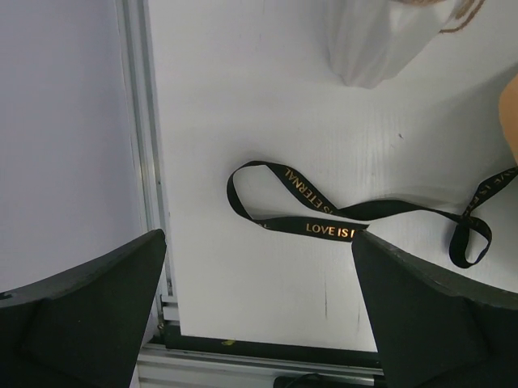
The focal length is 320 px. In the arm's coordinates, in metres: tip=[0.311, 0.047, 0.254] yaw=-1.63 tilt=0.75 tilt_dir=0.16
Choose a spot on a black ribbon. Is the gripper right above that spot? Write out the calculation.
Black ribbon: at (320, 228)
Spot straight below the gripper: (300, 183)
Offset right in the image ≈ 0.025 m
Offset up in the image ≈ -0.054 m
Image right, in the arm's axes = (cos(yaw), sin(yaw)) = (cos(-1.63), sin(-1.63)) = (-0.059, -0.998)
Image up, in the arm's axes = (-sin(yaw), cos(yaw)) = (0.998, -0.059)
Move = offset right · image right + offset up · image up = 0.025 · (-0.059, -0.998) + (-0.054) · (0.998, -0.059) = (-0.055, -0.022) m
Target = tip + move = (0.311, 0.047) + (-0.055, -0.022) = (0.256, 0.025) m
Length of the move = √((-0.055)² + (-0.022)²) = 0.059 m
Lined up (within 0.02 m)? 0.059 ≥ 0.02, so no
